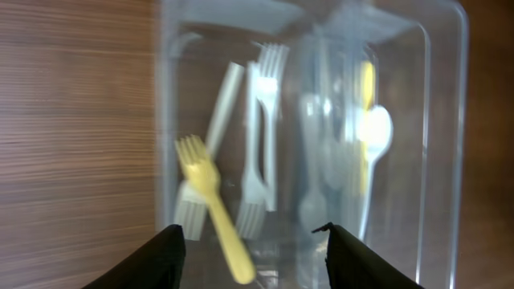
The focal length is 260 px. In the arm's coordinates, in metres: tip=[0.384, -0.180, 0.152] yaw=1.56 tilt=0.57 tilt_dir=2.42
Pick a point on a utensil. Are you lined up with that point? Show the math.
Utensil: at (197, 164)
Where the gripper would land: (189, 175)
Error right in the picture: about 0.007 m
Error up in the picture: about 0.011 m
Picture right, in the arm's axes = (cos(yaw), sin(yaw)) = (cos(1.56), sin(1.56)) = (0.011, 1.000)
Picture up, in the arm's axes = (-sin(yaw), cos(yaw)) = (-1.000, 0.011)
Move = error right * picture right + error up * picture up = 0.007 * (0.011, 1.000) + 0.011 * (-1.000, 0.011) = (-0.011, 0.007) m
New position = tip + move = (0.384, -0.180) + (-0.011, 0.007) = (0.373, -0.173) m
Distance to move = sqrt((-0.011)^2 + 0.007^2) = 0.013 m
Lined up (within 0.02 m)? 0.013 < 0.02, so yes
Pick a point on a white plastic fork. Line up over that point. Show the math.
White plastic fork: at (274, 55)
Where the gripper would land: (189, 175)
Error right in the picture: about 0.086 m
Error up in the picture: about 0.122 m
Picture right, in the arm's axes = (cos(yaw), sin(yaw)) = (cos(1.56), sin(1.56)) = (0.011, 1.000)
Picture up, in the arm's axes = (-sin(yaw), cos(yaw)) = (-1.000, 0.011)
Move = error right * picture right + error up * picture up = 0.086 * (0.011, 1.000) + 0.122 * (-1.000, 0.011) = (-0.121, 0.087) m
New position = tip + move = (0.384, -0.180) + (-0.121, 0.087) = (0.263, -0.093) m
Distance to move = sqrt((-0.121)^2 + 0.087^2) = 0.149 m
Lined up to begin with (within 0.02 m)? 0.149 >= 0.02, so no
